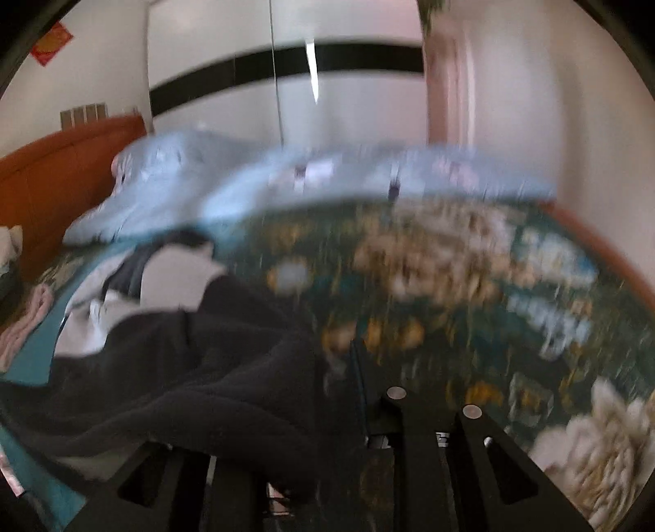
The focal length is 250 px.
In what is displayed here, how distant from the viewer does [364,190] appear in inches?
22.00

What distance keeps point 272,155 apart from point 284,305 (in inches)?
39.35

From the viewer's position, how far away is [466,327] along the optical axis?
234mm

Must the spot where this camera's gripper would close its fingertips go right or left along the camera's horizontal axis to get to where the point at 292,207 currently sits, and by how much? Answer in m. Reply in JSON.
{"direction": "left", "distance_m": 0.081}

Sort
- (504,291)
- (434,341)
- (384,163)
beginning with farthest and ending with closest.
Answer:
(384,163) → (504,291) → (434,341)

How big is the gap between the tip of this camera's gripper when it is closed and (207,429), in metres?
0.08

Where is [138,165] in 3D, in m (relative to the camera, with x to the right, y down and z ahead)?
(-0.880, -0.542, 0.835)

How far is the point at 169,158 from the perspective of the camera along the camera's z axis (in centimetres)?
82.4

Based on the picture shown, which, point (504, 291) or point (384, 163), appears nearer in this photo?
point (504, 291)

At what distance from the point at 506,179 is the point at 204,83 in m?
1.87

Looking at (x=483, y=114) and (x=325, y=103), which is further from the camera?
(x=483, y=114)

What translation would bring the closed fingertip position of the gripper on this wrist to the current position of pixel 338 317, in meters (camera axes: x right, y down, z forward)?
(0.012, 0.003, 0.143)

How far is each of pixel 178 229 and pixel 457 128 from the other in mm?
2821

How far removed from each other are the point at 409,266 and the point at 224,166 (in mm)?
896

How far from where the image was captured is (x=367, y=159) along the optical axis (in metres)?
0.68

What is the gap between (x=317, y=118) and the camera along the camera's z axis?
141.5cm

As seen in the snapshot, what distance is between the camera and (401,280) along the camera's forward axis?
1.021 ft

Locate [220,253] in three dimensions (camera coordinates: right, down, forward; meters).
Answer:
(-0.196, -0.051, 0.436)

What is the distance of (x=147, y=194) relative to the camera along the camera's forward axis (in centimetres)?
73.2

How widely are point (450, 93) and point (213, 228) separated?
2.77 m

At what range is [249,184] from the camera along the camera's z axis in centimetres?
63.6

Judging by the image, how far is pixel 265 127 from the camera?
143.5cm

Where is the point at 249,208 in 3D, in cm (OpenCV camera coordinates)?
(-19.0, -17.8, 58.0)

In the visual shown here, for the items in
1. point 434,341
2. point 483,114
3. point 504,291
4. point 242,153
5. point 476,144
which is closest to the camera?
point 434,341

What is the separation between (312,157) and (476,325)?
88.5 cm

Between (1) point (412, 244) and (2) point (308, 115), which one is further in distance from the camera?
(2) point (308, 115)

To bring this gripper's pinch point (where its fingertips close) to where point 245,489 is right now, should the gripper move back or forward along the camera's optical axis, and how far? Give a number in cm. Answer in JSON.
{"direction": "back", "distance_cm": 8.6}
